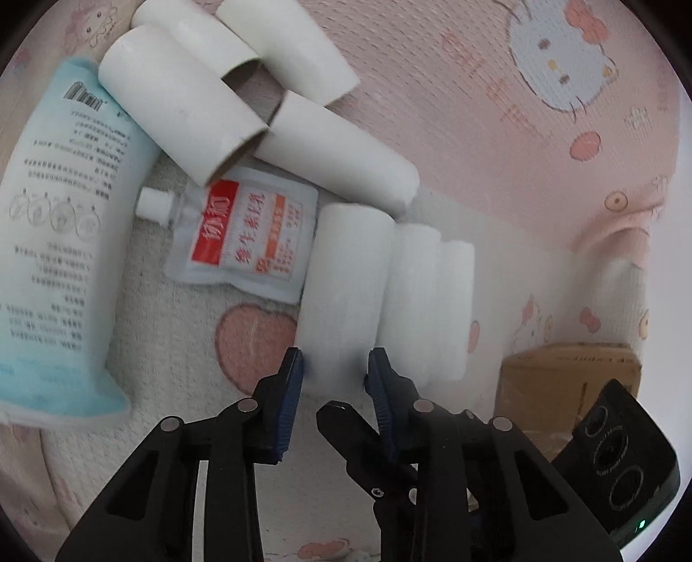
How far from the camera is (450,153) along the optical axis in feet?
0.66

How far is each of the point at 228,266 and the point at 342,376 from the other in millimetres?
79

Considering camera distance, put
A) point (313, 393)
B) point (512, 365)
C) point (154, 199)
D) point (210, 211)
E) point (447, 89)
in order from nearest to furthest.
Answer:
point (154, 199)
point (210, 211)
point (313, 393)
point (447, 89)
point (512, 365)

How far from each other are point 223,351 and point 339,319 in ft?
0.20

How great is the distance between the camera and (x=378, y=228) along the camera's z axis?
0.14 meters

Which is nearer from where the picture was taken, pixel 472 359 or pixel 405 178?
pixel 405 178

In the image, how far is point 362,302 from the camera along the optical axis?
136 mm

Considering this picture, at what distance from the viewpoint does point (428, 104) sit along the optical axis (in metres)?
0.18

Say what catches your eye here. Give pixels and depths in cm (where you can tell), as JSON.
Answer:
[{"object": "pink printed blanket", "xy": [476, 108], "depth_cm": 19.1}, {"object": "red label", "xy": [247, 242], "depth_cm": 11.4}, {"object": "pale blue tube", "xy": [61, 242]}, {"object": "cardboard box", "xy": [562, 381], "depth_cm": 19.2}]

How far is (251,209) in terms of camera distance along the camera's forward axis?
0.12 m

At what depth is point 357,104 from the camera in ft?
0.50

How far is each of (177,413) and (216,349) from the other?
4.1 cm

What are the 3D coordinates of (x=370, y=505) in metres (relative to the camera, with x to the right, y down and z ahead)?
(0.021, 0.175, 0.162)

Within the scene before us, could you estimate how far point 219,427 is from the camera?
66mm

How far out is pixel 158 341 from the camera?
100 millimetres

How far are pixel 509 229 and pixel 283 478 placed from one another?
321mm

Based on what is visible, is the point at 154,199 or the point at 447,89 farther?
the point at 447,89

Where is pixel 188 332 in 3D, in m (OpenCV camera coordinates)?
(-0.072, 0.020, 0.107)
